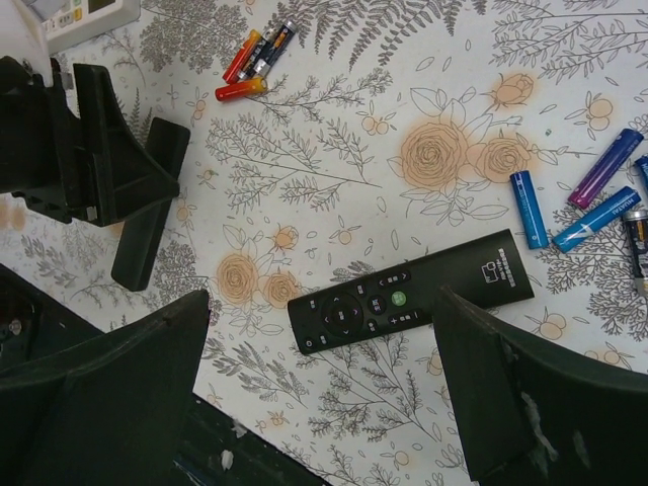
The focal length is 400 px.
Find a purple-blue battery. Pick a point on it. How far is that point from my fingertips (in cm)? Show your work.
Where the fingertips would meet: at (320, 298), depth ≈ 14.9 cm
Purple-blue battery: at (520, 179), depth ≈ 21.6 cm
Forward = object depth - fingertip depth = 21.6 - 14.9 = 6.7 cm
Right of the fingertips ≈ 10.9 cm
Down from the fingertips ≈ -5.6 cm
Distance = √(forward² + right² + down²) = √(6.7² + 10.9² + (-5.6)²) = 14.0 cm
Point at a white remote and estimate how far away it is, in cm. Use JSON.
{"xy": [82, 19], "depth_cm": 36.3}
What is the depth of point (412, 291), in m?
0.238
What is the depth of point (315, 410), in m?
0.283
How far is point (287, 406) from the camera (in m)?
0.293
